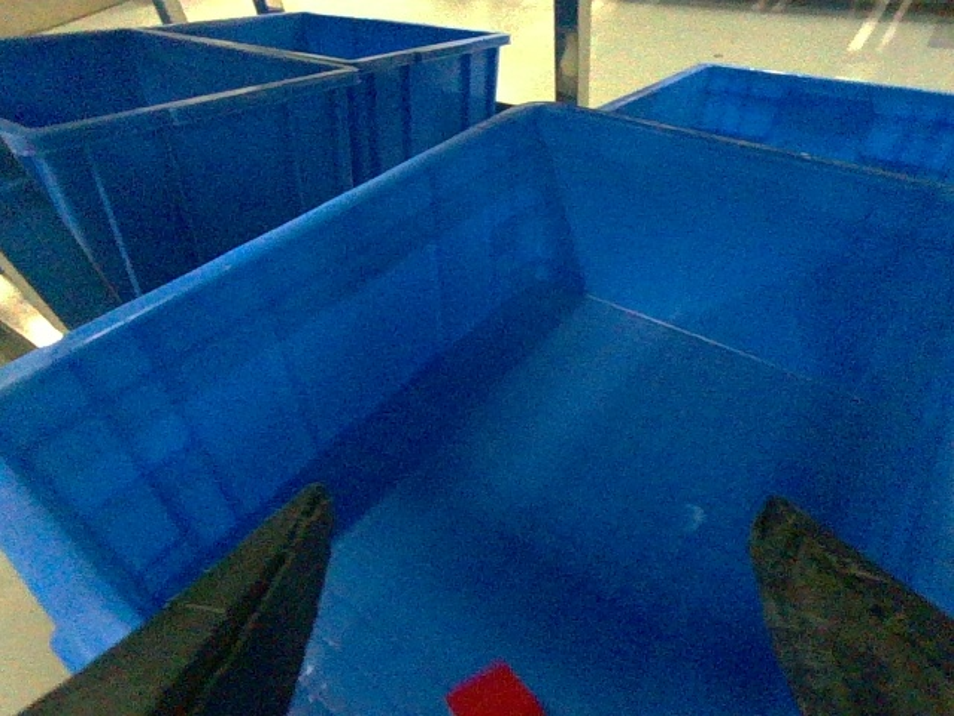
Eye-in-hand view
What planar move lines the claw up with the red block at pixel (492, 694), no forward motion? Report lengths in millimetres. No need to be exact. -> 7 millimeters to the left / 214 millimeters down
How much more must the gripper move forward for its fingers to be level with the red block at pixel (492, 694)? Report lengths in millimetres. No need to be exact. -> 98 millimeters
